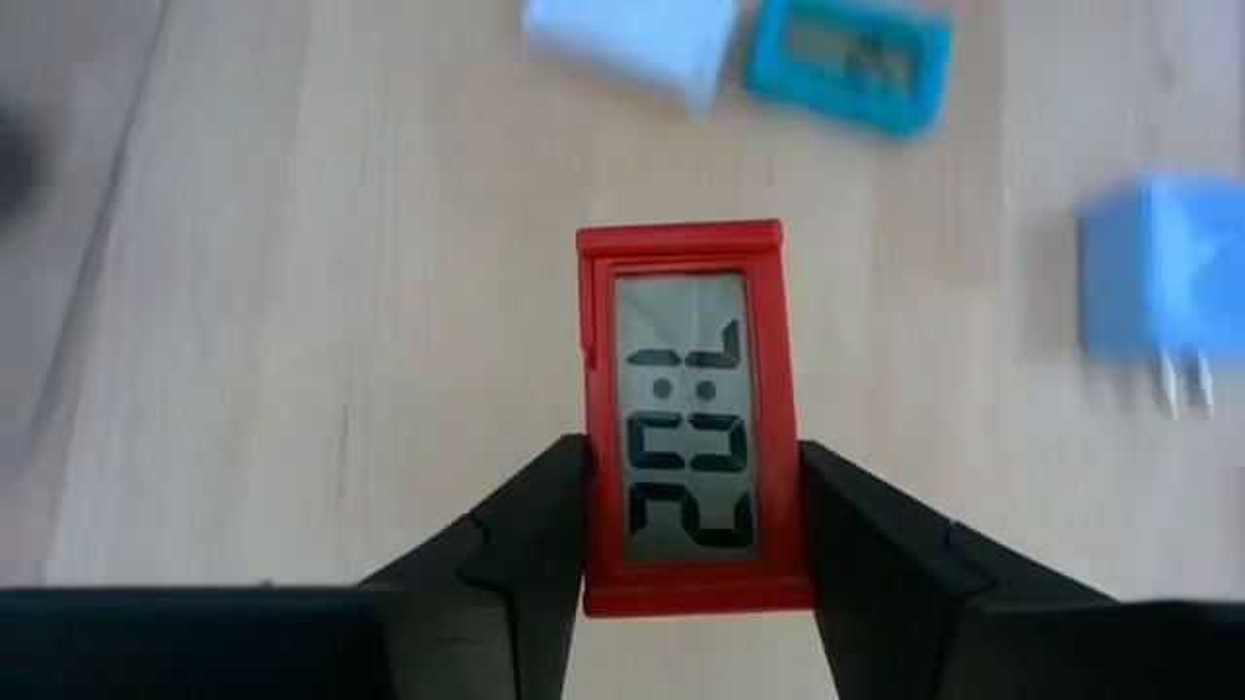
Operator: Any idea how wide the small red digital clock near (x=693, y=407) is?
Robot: Approx. 0.033 m
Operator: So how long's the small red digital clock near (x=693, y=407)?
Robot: Approx. 0.061 m
